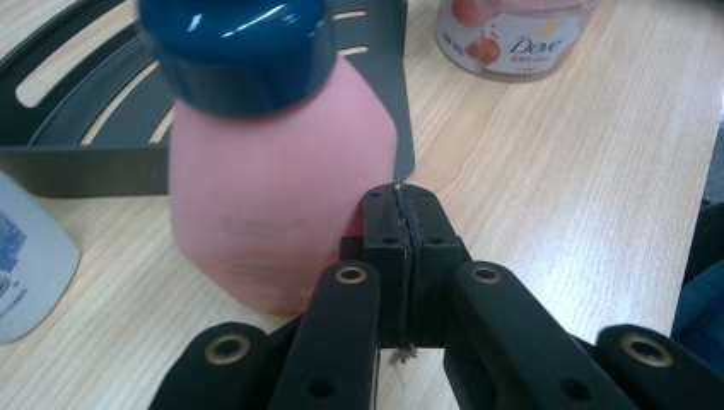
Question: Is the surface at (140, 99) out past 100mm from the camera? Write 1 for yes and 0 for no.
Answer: 1

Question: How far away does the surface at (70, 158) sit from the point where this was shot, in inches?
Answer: 6.7

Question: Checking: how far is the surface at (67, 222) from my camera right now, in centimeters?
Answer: 19.2

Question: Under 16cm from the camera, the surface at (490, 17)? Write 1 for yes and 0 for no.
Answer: 0

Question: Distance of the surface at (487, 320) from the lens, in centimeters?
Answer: 6.1

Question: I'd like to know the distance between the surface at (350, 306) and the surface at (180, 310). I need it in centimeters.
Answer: 13.5

